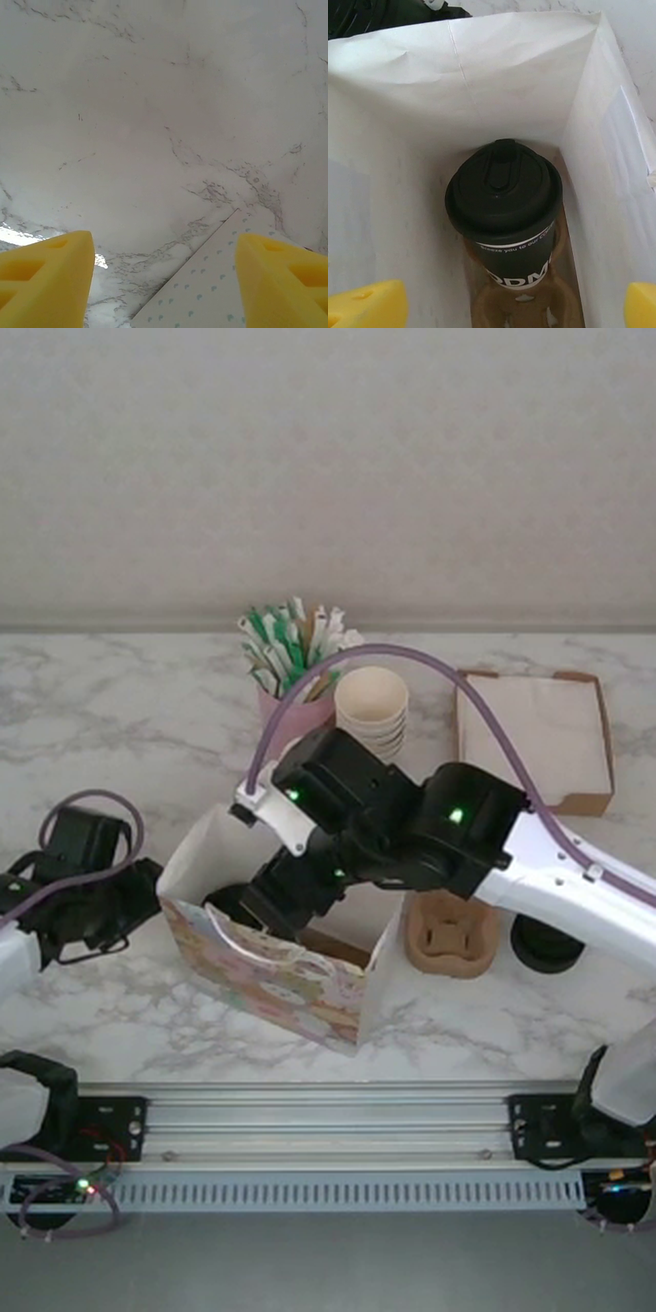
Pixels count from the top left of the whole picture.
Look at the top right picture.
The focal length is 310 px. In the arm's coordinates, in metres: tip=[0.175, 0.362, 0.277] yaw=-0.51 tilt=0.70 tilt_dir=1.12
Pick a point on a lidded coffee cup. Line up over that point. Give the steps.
Lidded coffee cup: at (504, 201)
Going straight down, the gripper lands at: (527, 268)
Offset right in the picture ≈ -0.014 m
Offset up in the picture ≈ 0.047 m
Picture right, in the arm's axes = (cos(yaw), sin(yaw)) = (cos(-0.51), sin(-0.51)) = (0.873, -0.488)
Picture up, in the arm's axes = (-sin(yaw), cos(yaw)) = (0.488, 0.873)
Move = offset right · picture right + offset up · picture up = -0.014 · (0.873, -0.488) + 0.047 · (0.488, 0.873) = (0.011, 0.048) m
Target = tip + move = (0.175, 0.362) + (0.011, 0.048) = (0.186, 0.410) m
Length of the move = √(0.011² + 0.048²) = 0.049 m
Already lined up (within 0.02 m)? 0.049 ≥ 0.02, so no
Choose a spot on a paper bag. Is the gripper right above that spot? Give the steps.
Paper bag: at (458, 55)
Going straight down, the gripper lands at: (527, 268)
Offset right in the picture ≈ -0.023 m
Offset up in the picture ≈ 0.090 m
Picture right, in the arm's axes = (cos(yaw), sin(yaw)) = (cos(-0.51), sin(-0.51)) = (0.873, -0.488)
Picture up, in the arm's axes = (-sin(yaw), cos(yaw)) = (0.488, 0.873)
Move = offset right · picture right + offset up · picture up = -0.023 · (0.873, -0.488) + 0.090 · (0.488, 0.873) = (0.024, 0.090) m
Target = tip + move = (0.175, 0.362) + (0.024, 0.090) = (0.199, 0.452) m
Length of the move = √(0.024² + 0.090²) = 0.093 m
Lined up (within 0.02 m)? 0.093 ≥ 0.02, so no
